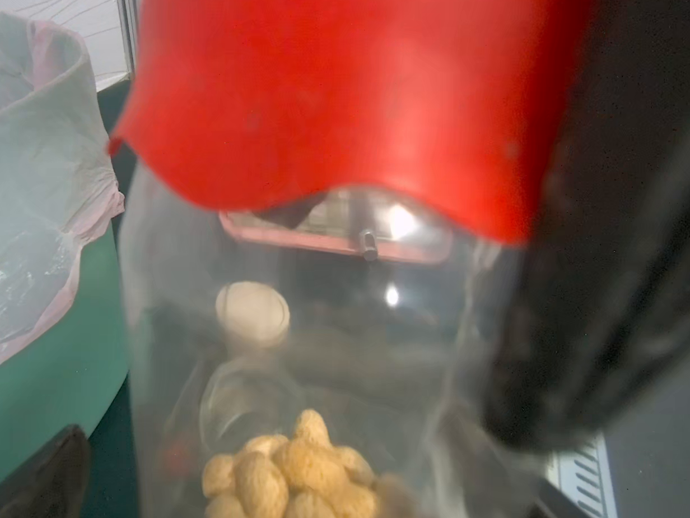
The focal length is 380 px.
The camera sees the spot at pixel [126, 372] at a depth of 30.1 centimeters.
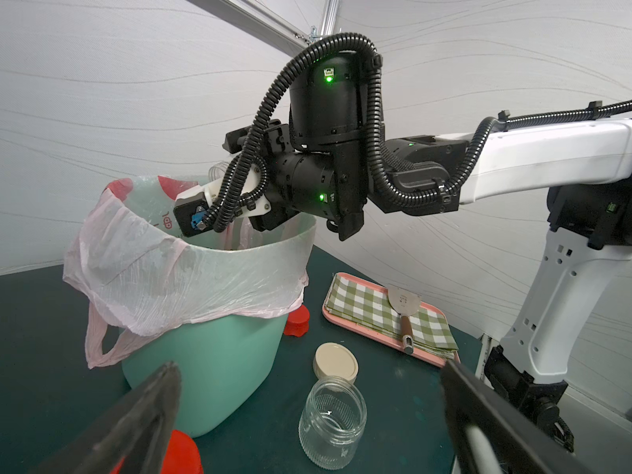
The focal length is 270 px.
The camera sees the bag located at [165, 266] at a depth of 22.5 centimeters.
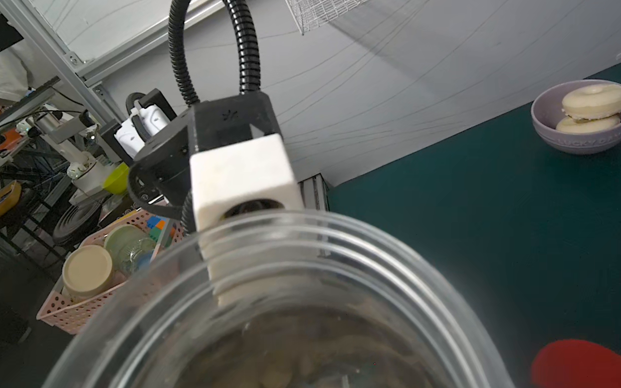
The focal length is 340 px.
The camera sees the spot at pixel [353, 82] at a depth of 63.4 centimeters.
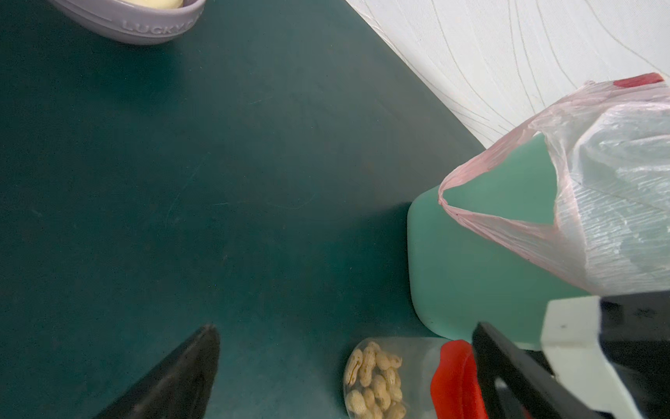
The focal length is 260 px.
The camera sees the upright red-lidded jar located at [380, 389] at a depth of 24.0 centimeters.
